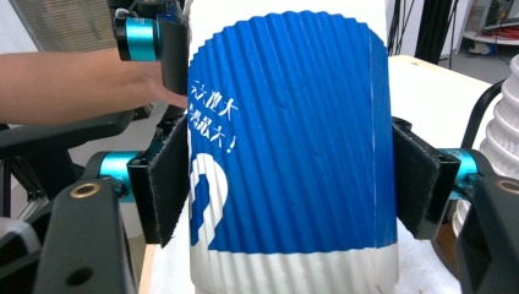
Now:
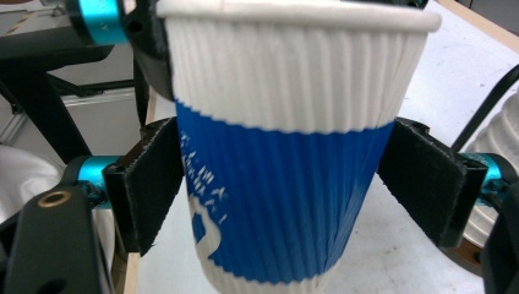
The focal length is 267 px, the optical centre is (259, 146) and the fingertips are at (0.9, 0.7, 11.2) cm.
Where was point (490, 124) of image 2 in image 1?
[480, 147]
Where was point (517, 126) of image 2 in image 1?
[502, 142]
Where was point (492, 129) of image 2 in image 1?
[483, 150]
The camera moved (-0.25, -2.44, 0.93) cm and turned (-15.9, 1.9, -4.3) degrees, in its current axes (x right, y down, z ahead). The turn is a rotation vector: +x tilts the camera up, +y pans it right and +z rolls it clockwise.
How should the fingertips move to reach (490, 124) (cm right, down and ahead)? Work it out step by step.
In image 1: (480, 147)
Lens distortion: small
With the camera's turn undone = (480, 147) rotated by (15.9, -1.9, 4.3) degrees = (474, 89)
Parallax in y = 89 − 124 = -35 px
Pixels from centre = 89 − 146 = -57 px
Depth = (focal length × move down − pixels from centre × move ahead) / parallax = (267 × (-2.44) − (-57) × 0.93) / (-35) = (-651.48 − (-53.01)) / (-35) = -598.47 / (-35) = 17.1 cm
Right of the camera = (x − centre x) × depth / focal length = (490 − 259) × 17.1 / 267 = 14.8 cm
Down from the camera = (y − centre y) × depth / focal length = (124 − 146) × 17.1 / 267 = -1.4 cm
Offset = (right, down, depth) − fingertips = (14.8, -1.4, 17.1) − (0.9, 0.7, 11.2) = (13.9, -2.1, 5.9) cm
Would closing now pinch that exact spot? no
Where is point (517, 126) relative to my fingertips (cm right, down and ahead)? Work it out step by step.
In image 1: (502, 142)
Lens distortion: small
With the camera's turn undone = (502, 142) rotated by (15.9, -1.9, 4.3) degrees = (496, 85)
Parallax in y = 85 − 126 = -41 px
Pixels from centre = 85 − 146 = -61 px
Depth = (focal length × move down − pixels from centre × move ahead) / parallax = (267 × (-2.44) − (-61) × 0.93) / (-41) = (-651.48 − (-56.73)) / (-41) = -594.75 / (-41) = 14.5 cm
Right of the camera = (x − centre x) × depth / focal length = (517 − 259) × 14.5 / 267 = 14.0 cm
Down from the camera = (y − centre y) × depth / focal length = (126 − 146) × 14.5 / 267 = -1.1 cm
Offset = (right, down, depth) − fingertips = (14.0, -1.1, 14.5) − (0.9, 0.7, 11.2) = (13.1, -1.8, 3.3) cm
Would closing now pinch that exact spot? no
